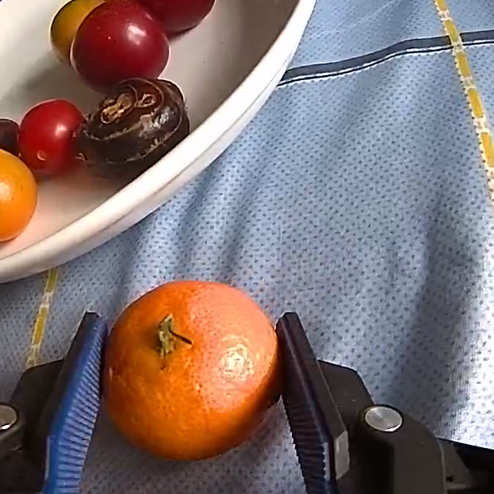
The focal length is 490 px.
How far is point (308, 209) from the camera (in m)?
0.149
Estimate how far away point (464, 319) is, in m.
0.108
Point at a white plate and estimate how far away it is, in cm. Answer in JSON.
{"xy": [227, 64], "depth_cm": 19.5}
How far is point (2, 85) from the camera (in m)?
0.283
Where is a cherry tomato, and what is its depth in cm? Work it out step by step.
Location: (46, 132)
Opposite edges: (43, 173), (56, 99)
Span in pixels = √((56 - 43)² + (173 - 99)²) = 75 px
True span ≈ 3.0 cm
Distance = focal length · true span / span in pixels = 490 · 3.0 / 75 = 19.6 cm
